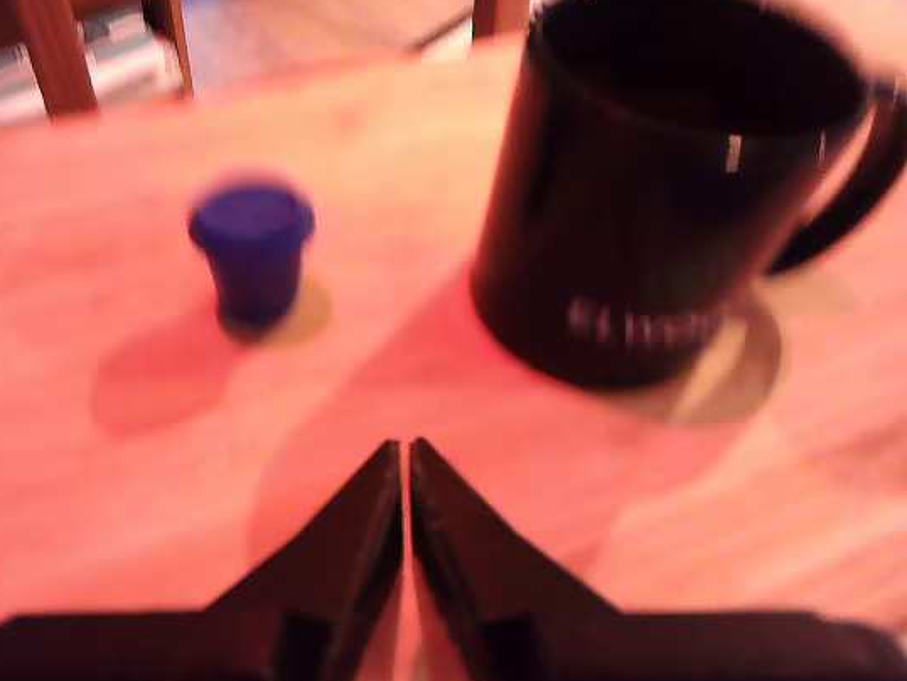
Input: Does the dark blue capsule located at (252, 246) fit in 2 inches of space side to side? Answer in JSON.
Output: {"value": true}
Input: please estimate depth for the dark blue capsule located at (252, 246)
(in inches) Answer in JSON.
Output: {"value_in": 8.3}
